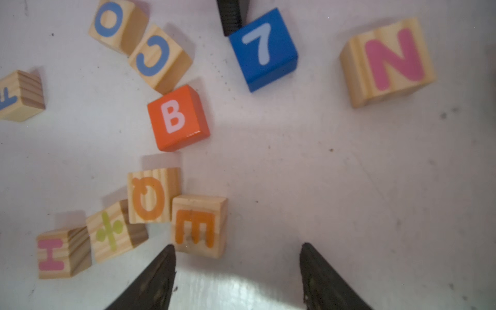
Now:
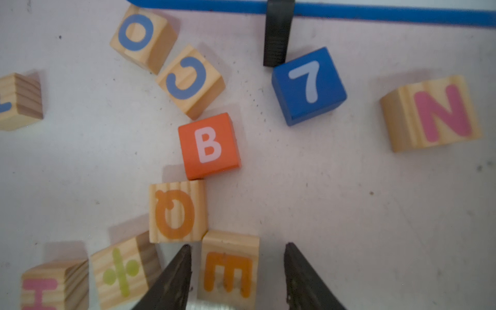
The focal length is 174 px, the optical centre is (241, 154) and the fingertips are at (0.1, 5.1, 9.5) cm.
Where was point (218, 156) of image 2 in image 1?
[182, 126]
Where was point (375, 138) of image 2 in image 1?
[335, 95]
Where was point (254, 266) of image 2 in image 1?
[216, 220]
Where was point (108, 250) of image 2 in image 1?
[98, 213]
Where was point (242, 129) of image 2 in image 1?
[209, 100]
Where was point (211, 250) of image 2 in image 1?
[180, 208]
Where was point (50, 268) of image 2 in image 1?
[57, 231]
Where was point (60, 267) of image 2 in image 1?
[65, 230]
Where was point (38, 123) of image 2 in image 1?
[41, 113]
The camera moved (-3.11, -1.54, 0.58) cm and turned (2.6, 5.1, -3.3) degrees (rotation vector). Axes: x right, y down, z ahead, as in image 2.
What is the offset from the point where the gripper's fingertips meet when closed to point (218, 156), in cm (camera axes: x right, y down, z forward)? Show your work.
Same point in image 1: (182, 126)
Lens distortion: small
Without the rotation = (182, 126) rotated by (-2.6, -5.1, 3.3) degrees = (166, 129)
Shift in x = 166 − 218 = -52 px
Pixels from centre = 166 − 241 = -75 px
Depth = (focal length × move right − pixels from centre × move ahead) ÷ shift = (174 × (-3.11) − (-75) × 0.58) ÷ (-52) = (-541.14 − (-43.5)) ÷ (-52) = -497.64 ÷ (-52) = 9.6 cm
Right of the camera = (x − centre x) × depth ÷ focal length = (218 − 241) × 9.6 ÷ 174 = -1.3 cm
Down from the camera = (y − centre y) × depth ÷ focal length = (156 − 154) × 9.6 ÷ 174 = 0.1 cm
Offset = (right, down, depth) − fingertips = (-1.3, 0.1, 9.6) − (0.1, 5.1, 9.5) = (-1.4, -5.0, 0.1) cm
Between the fingers? no
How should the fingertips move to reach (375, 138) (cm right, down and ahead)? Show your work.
Same point in image 1: (335, 95)
Lens distortion: small
Without the rotation = (335, 95) rotated by (-2.6, -5.1, 3.3) degrees = (318, 111)
Shift in x = 318 − 375 = -57 px
Pixels from centre = 318 − 241 = 77 px
Depth = (focal length × move right − pixels from centre × move ahead) ÷ shift = (174 × (-3.11) − 77 × 0.58) ÷ (-57) = (-541.14 − 44.66) ÷ (-57) = -585.8 ÷ (-57) = 10.3 cm
Right of the camera = (x − centre x) × depth ÷ focal length = (375 − 241) × 10.3 ÷ 174 = 7.9 cm
Down from the camera = (y − centre y) × depth ÷ focal length = (138 − 154) × 10.3 ÷ 174 = -0.9 cm
Offset = (right, down, depth) − fingertips = (7.9, -0.9, 10.3) − (0.1, 5.1, 9.5) = (7.8, -6.0, 0.8) cm
Between the fingers? no
